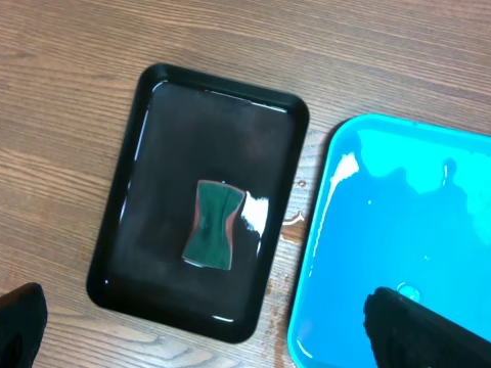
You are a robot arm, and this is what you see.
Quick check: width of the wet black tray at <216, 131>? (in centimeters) roughly 19.9 cm
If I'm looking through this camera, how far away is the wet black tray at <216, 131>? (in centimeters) roughly 38.9 cm
